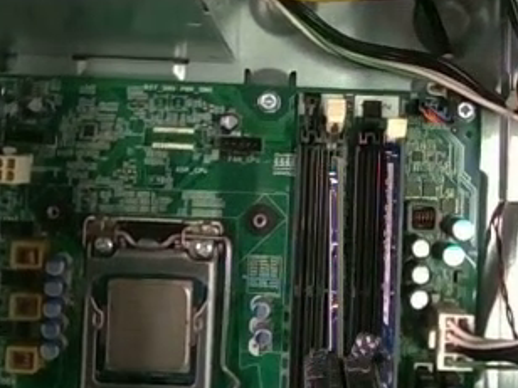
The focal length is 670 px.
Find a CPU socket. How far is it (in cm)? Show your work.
Pixel: (155, 289)
Endpoints: (85, 317), (226, 319)
Apparent size = √((226 − 85)² + (319 − 317)²) = 141 px
Actual size ≈ 5.0 cm
Depth = focal length × actual size ÷ apparent size = 670 × 5.0 ÷ 141 = 23.8 cm
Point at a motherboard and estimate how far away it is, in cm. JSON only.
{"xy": [76, 269], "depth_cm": 23.9}
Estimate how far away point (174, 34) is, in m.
0.194
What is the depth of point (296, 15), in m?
0.237
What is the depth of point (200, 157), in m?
0.244
